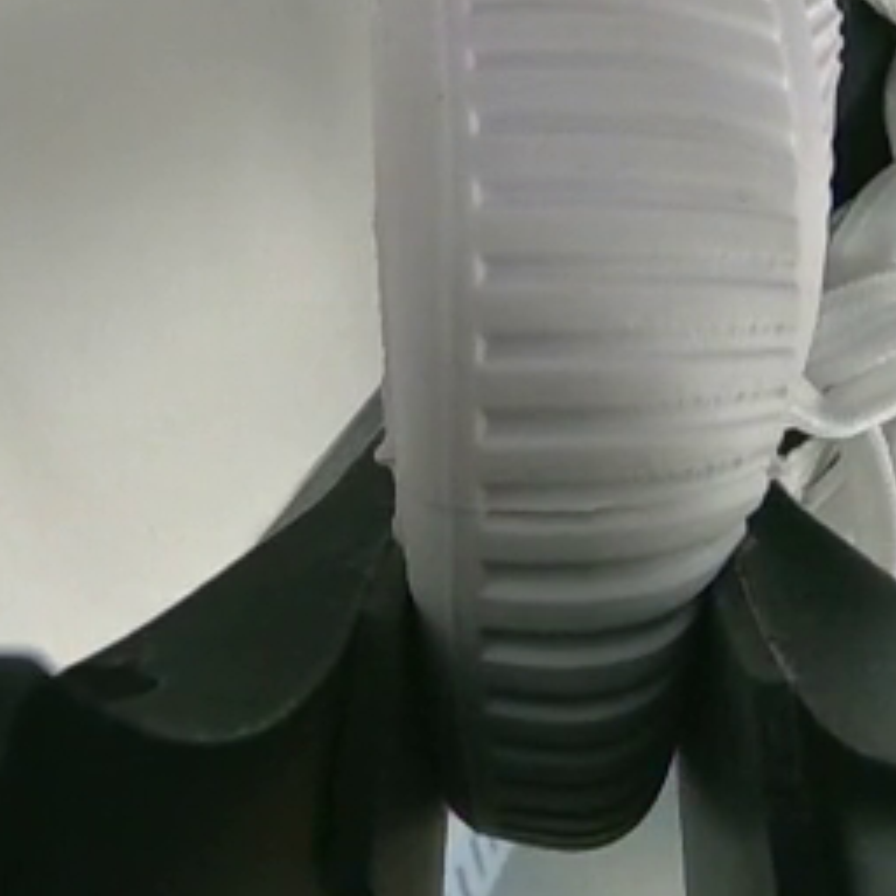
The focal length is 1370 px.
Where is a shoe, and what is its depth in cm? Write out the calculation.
Pixel: (600, 89)
Edge pixels: (386, 346), (806, 346)
Size in the image = 806 - 386 = 420 px
Real size ≈ 2.9 cm
Distance from the camera = focal length * real size / size in the image = 1370 * 2.9 / 420 = 9.5 cm
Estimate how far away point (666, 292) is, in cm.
8.7
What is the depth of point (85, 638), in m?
0.271
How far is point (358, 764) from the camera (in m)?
0.075
